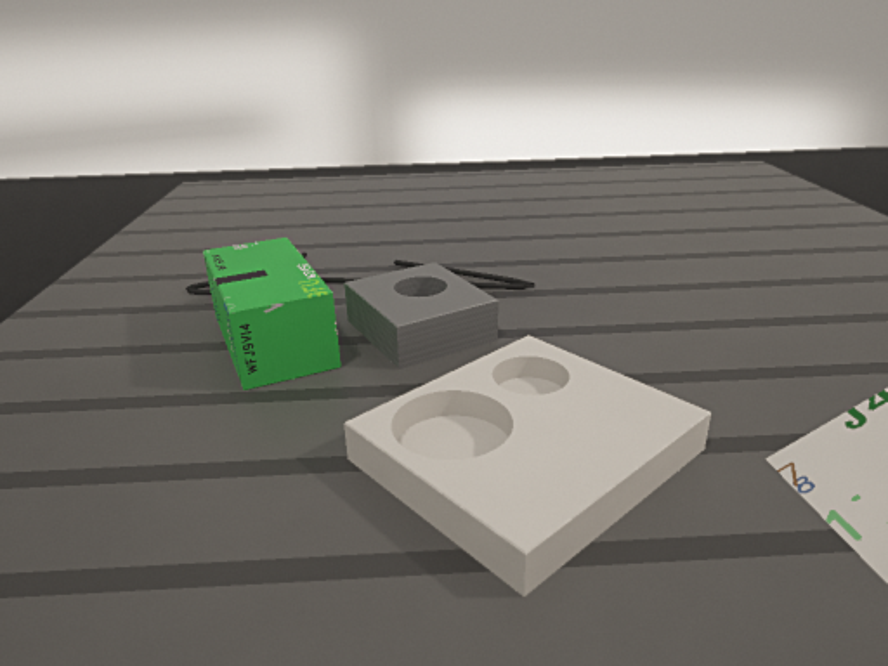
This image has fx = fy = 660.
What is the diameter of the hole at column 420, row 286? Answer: about 2.7 cm
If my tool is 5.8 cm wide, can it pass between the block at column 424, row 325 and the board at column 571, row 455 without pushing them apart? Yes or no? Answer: no
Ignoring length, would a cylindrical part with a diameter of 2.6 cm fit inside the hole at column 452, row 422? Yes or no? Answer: yes
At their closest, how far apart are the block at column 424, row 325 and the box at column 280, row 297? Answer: about 1.8 cm
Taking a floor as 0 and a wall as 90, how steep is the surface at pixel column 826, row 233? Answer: about 0 degrees
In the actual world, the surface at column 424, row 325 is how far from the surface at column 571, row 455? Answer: about 10.6 cm
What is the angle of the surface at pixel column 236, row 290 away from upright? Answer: about 90 degrees
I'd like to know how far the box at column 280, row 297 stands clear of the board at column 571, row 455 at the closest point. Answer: about 5.8 cm
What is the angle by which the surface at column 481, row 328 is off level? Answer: about 90 degrees
